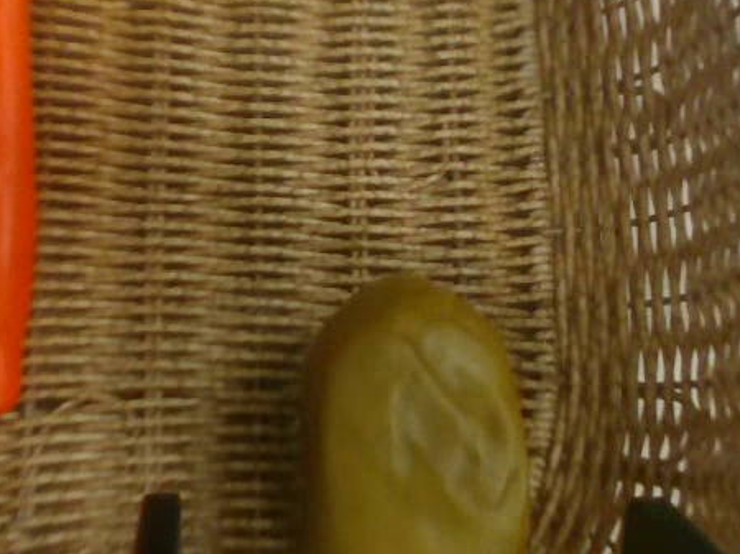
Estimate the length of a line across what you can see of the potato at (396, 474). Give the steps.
True span ≈ 5.1 cm
Endpoints: (303, 474), (528, 474)
Apparent span = 528 − 303 = 225 px
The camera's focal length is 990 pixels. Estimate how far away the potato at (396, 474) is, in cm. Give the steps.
Distance = focal length × true span / apparent span = 990 × 5.1 / 225 = 22.4 cm
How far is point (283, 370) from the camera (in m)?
0.27
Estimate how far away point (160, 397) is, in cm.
26.3
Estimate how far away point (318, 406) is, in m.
0.24
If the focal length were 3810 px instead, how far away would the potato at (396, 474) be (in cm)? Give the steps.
Distance = focal length × true span / apparent span = 3810 × 5.1 / 225 = 86.4 cm
